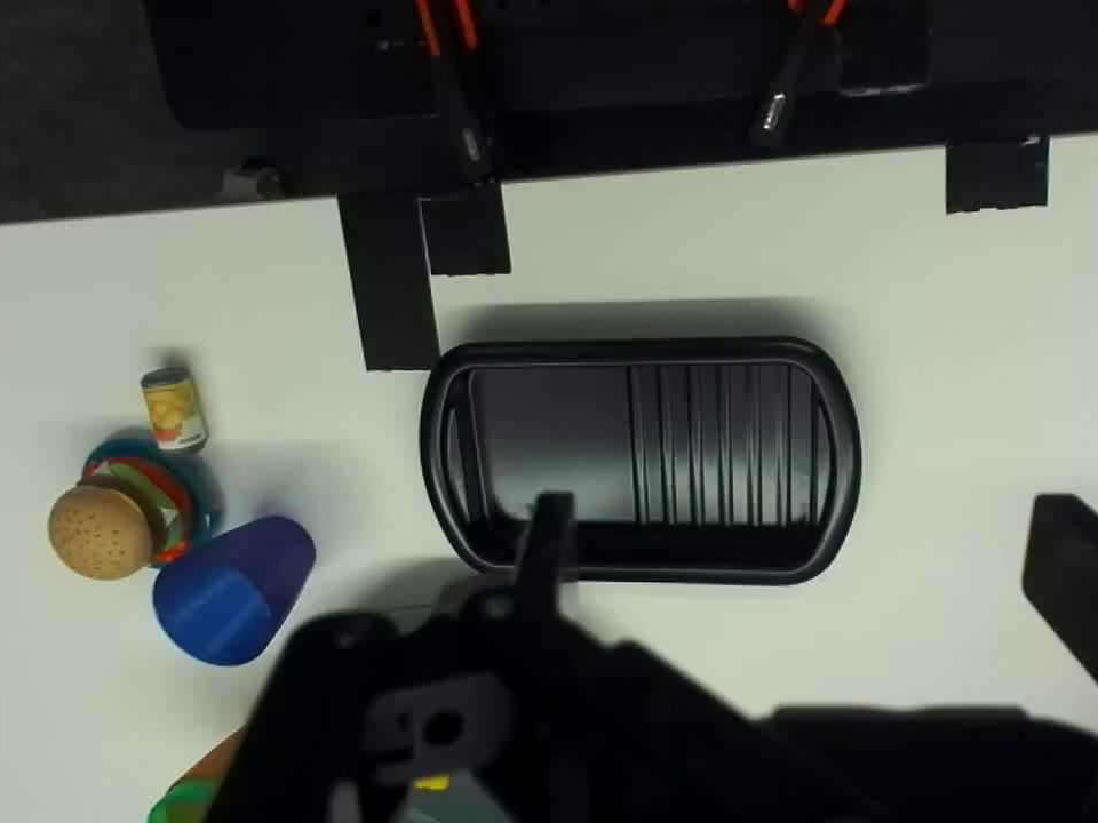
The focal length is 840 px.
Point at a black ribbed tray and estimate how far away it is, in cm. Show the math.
Position in the image: (695, 438)
Edge pixels: (422, 461), (859, 461)
Apparent size = 859 − 422 = 437 px
Actual size ≈ 26.1 cm
Distance = focal length × actual size / apparent size = 840 × 26.1 / 437 = 50.2 cm
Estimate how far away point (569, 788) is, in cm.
9.8
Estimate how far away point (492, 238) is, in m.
0.491
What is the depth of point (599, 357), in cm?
47.4
